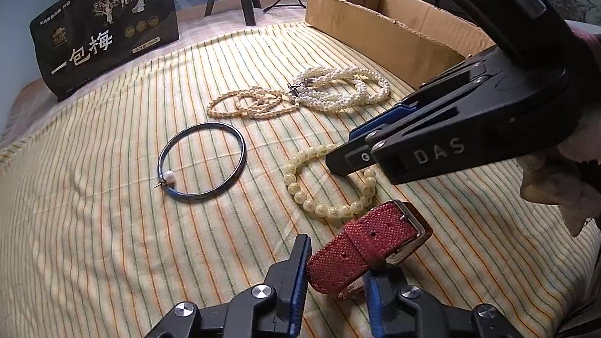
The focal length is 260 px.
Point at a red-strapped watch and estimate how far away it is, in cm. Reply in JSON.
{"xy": [393, 230], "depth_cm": 9.6}
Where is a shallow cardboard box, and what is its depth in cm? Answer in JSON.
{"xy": [416, 40], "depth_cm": 20.9}
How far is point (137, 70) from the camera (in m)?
0.231
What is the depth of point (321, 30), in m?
0.317
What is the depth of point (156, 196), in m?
0.144
